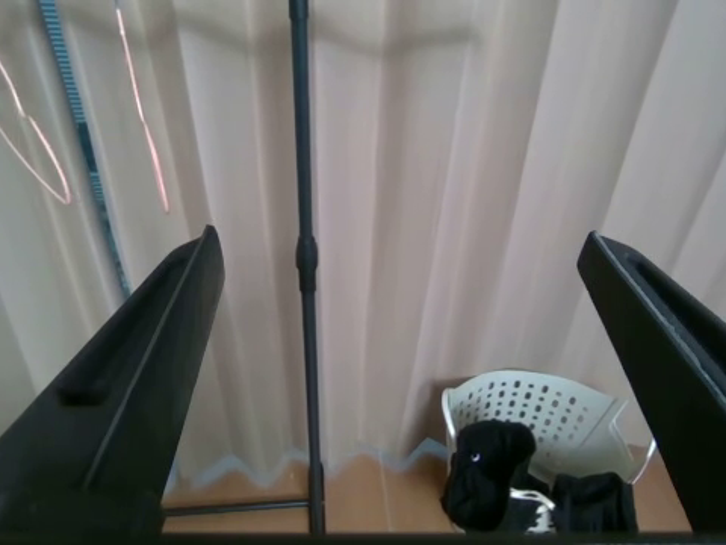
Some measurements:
lens-to-surface at (619, 102) distance:
841 mm
real distance the surface at (369, 156) to the surface at (365, 146):
26 mm
range the surface at (492, 85) to the surface at (277, 35):
356 mm
the surface at (577, 294) depth beyond the surface at (369, 156):
193 mm
the surface at (492, 85) depth from viewpoint:
819 mm
the surface at (619, 102) → the surface at (395, 329) length:
629 mm
the surface at (365, 146) range from camera:
884 mm
